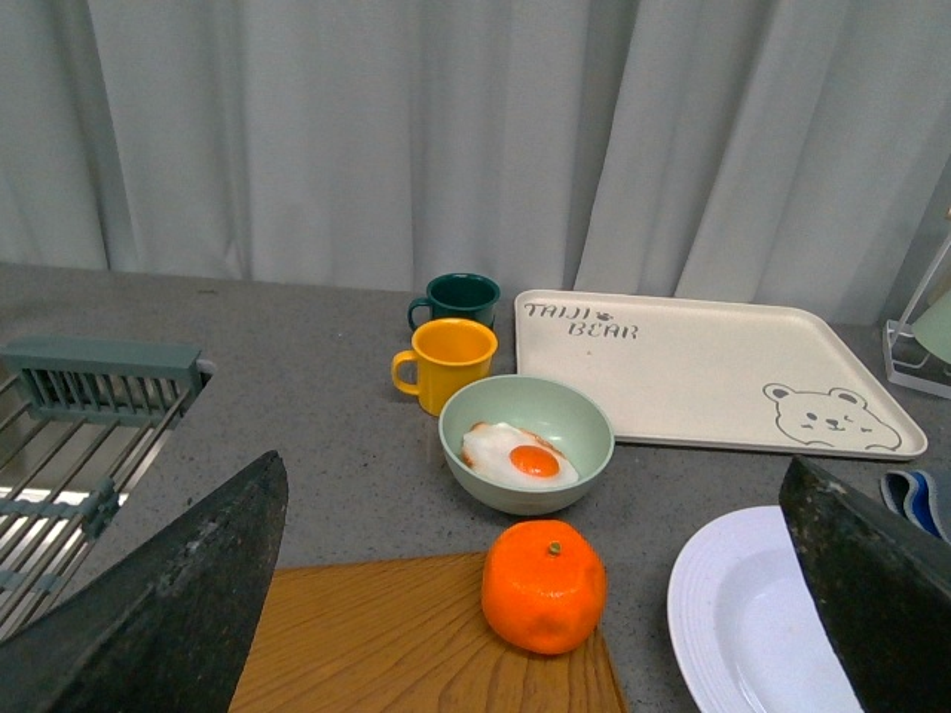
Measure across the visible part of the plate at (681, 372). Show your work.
Actual span ≈ 38.0 cm
Edges: (518, 360), (882, 386)
Span in the image = √((882 - 518)² + (386 - 360)²) = 365 px
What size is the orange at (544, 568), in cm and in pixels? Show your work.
Actual span ≈ 7.3 cm
Edges: (538, 652), (549, 520)
Span in the image = √((549 - 538)² + (652 - 520)²) = 132 px
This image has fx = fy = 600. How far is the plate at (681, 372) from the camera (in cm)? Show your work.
Distance = focal length · actual span / span in the image = 600 · 38.0 / 365 = 62.5 cm
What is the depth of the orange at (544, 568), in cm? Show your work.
Distance = focal length · actual span / span in the image = 600 · 7.3 / 132 = 33.2 cm
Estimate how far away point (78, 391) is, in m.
0.627
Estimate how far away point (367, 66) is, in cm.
60.9
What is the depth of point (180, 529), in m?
0.077
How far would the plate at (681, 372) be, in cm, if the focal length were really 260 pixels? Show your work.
Distance = focal length · actual span / span in the image = 260 · 38.0 / 365 = 27.1 cm
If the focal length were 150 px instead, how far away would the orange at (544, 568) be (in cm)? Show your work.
Distance = focal length · actual span / span in the image = 150 · 7.3 / 132 = 8.3 cm
